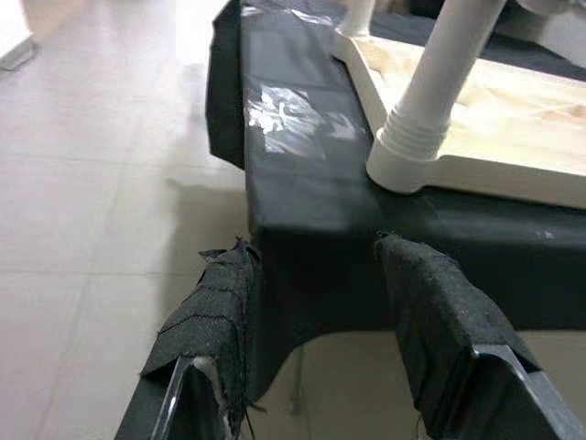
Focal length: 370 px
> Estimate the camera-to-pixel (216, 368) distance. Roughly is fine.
6 cm
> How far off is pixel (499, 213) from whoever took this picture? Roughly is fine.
28 cm
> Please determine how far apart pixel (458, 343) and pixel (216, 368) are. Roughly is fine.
4 cm
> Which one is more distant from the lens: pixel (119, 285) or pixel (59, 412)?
Pixel (119, 285)
